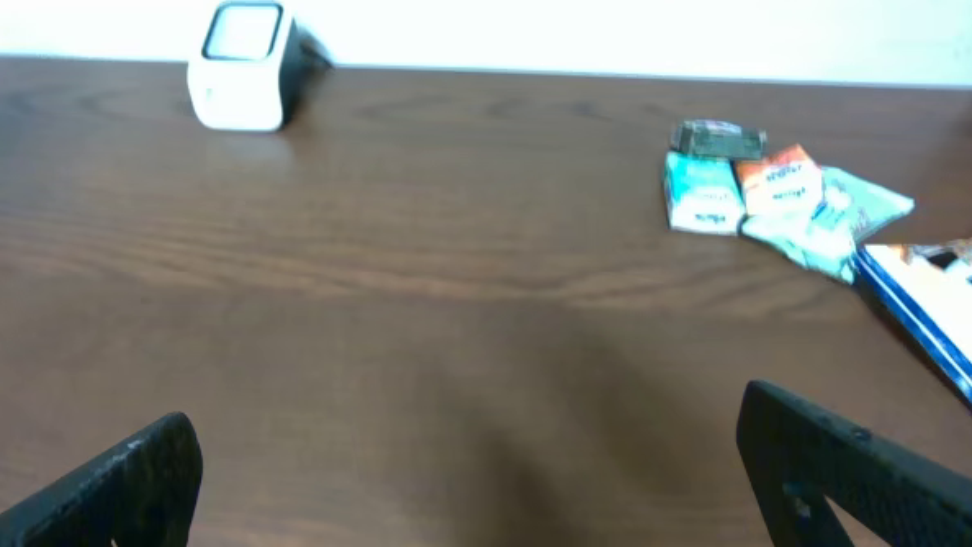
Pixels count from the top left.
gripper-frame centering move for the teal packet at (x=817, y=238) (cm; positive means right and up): [27.1, -8.3]
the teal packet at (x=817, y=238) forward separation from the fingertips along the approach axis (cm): 29.0
